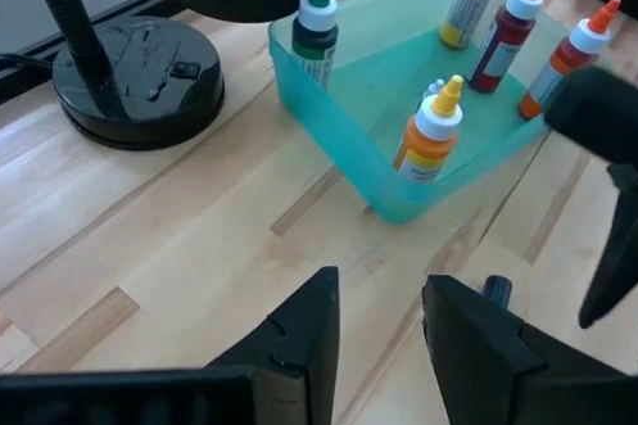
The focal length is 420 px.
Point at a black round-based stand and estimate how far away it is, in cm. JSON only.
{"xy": [141, 100], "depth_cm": 31.1}
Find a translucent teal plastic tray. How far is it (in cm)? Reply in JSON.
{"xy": [392, 58], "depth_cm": 42.0}
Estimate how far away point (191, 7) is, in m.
0.28
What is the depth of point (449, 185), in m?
0.31
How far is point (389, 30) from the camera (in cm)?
41.1
